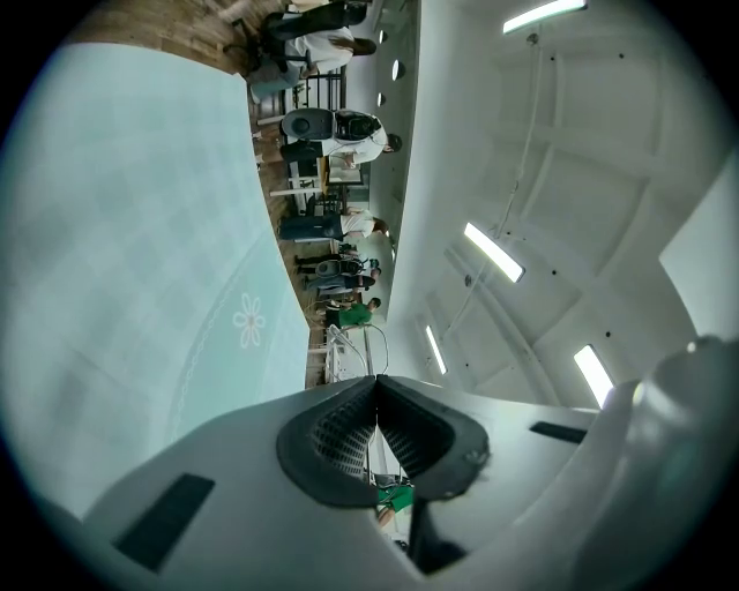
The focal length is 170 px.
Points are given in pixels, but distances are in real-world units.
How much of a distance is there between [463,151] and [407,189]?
4.317 feet

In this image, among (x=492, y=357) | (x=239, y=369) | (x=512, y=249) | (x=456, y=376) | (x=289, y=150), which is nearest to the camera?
(x=239, y=369)

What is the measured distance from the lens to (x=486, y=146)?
2338mm

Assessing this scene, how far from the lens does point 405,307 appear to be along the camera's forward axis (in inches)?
204.27

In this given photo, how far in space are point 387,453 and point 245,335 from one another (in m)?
4.534

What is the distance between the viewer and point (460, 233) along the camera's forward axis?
3607mm

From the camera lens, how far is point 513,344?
91.74 inches

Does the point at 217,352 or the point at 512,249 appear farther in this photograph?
the point at 512,249

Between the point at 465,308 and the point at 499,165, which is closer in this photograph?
the point at 499,165

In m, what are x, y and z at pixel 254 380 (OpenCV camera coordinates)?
(-0.328, 0.245, 0.404)

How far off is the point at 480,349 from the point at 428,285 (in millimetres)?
2091

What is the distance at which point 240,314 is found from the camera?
38.7 cm

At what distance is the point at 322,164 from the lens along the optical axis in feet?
5.521

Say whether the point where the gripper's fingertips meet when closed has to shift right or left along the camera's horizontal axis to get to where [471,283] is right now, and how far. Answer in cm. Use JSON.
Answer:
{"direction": "right", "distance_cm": 154.7}

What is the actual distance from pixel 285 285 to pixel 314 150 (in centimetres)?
150.4

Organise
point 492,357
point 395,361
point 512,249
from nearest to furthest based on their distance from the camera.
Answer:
point 512,249 → point 492,357 → point 395,361

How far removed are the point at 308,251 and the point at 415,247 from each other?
241.7 cm

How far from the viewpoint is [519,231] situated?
226.9cm

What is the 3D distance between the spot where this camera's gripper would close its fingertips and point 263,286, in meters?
0.556

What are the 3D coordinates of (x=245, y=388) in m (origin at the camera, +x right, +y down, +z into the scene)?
(-0.323, 0.244, 0.355)

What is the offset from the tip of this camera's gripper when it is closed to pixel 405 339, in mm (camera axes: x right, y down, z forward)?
(1013, 1377, 5033)

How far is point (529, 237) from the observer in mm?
2100

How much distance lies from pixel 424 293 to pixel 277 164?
14.558 ft

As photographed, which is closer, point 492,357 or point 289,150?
point 289,150

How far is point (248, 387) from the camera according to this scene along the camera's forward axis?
0.370m

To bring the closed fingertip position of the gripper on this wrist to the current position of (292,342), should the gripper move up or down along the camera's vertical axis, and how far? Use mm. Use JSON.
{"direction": "down", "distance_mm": 174}

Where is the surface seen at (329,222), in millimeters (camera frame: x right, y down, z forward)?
(-578, -965, 2247)
